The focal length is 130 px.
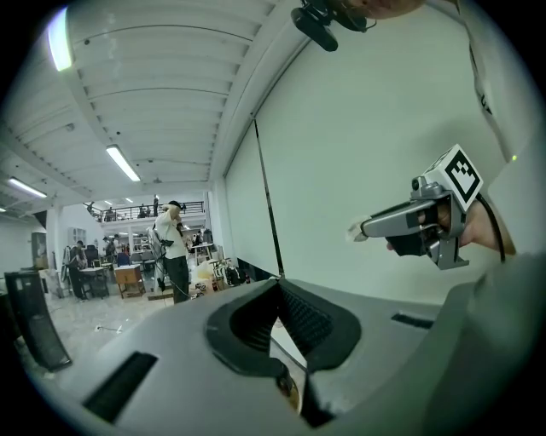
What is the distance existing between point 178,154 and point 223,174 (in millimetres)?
1066

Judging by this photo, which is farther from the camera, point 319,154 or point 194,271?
point 194,271

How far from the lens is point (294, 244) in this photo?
101.8cm

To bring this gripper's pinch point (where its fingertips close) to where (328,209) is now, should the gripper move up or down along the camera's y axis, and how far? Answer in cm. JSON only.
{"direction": "up", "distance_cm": 10.2}

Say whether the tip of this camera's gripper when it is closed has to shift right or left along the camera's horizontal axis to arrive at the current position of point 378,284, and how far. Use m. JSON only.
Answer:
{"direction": "right", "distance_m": 0.515}

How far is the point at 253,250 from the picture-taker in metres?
1.700

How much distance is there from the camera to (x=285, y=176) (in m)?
1.025

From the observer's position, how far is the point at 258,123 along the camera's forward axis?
129.0 centimetres

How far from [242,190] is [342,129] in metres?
1.550

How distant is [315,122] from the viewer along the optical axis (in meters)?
0.704

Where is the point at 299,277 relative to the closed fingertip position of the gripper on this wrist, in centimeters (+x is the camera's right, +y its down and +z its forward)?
(19.7, 44.9, 89.9)

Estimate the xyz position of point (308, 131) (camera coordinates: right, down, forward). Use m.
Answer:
(0.230, -0.584, 0.765)

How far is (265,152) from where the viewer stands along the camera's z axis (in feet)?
4.028

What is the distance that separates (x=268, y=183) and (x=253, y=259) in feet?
3.473

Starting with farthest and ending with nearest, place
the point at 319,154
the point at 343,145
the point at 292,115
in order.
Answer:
1. the point at 292,115
2. the point at 319,154
3. the point at 343,145

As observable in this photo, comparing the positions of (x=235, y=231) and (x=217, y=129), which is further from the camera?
(x=235, y=231)

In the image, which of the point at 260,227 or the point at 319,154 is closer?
the point at 319,154

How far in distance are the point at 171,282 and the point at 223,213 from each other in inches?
66.80

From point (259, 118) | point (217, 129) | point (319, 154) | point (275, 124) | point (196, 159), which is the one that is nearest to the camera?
point (319, 154)

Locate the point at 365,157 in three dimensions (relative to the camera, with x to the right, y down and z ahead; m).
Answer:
(0.434, -0.284, 0.507)

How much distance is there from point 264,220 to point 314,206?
66.5 centimetres

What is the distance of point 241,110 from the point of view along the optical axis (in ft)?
4.173

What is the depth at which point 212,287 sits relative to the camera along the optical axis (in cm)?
167.2

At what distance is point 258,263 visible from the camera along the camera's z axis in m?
1.589

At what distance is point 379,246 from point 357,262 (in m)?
0.155

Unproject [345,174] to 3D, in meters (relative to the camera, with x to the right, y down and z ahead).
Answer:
(0.374, -0.225, 0.614)

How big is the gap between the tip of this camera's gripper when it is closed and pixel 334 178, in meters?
0.702
